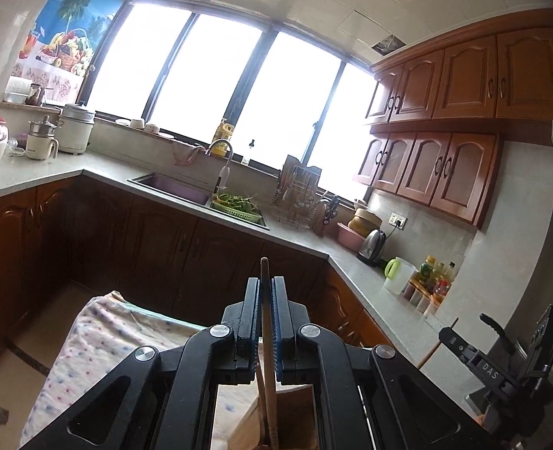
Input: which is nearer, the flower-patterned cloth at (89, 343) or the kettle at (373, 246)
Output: the flower-patterned cloth
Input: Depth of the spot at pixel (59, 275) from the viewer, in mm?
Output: 972 millimeters
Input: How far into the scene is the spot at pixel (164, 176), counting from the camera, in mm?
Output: 1531 millimeters
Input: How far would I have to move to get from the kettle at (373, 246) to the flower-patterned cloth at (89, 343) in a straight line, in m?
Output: 1.471 meters
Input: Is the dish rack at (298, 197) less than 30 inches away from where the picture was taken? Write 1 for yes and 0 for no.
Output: 0
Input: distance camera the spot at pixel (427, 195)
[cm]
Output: 106.4 centimeters
